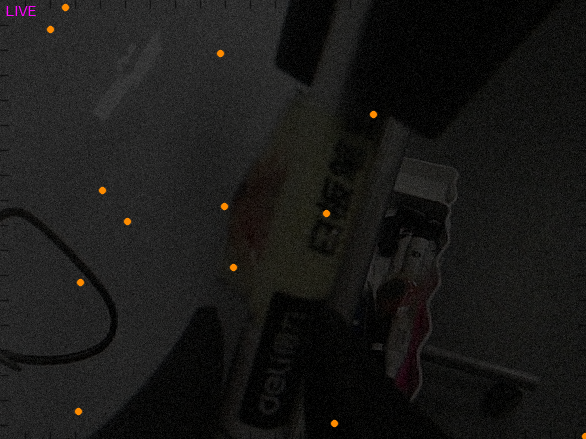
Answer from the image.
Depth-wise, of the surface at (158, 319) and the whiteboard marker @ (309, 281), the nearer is the whiteboard marker @ (309, 281).
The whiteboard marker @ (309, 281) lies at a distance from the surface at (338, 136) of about 26 mm.
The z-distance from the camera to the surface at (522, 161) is 1413 mm.
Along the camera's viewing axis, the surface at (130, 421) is 75 mm out.
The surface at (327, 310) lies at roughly 112 mm from the camera.
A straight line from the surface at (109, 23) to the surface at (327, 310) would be 154 mm long.
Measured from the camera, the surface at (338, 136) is 95 mm away.
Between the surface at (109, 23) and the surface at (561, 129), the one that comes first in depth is the surface at (109, 23).
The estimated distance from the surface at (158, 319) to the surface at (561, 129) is 1496 mm.
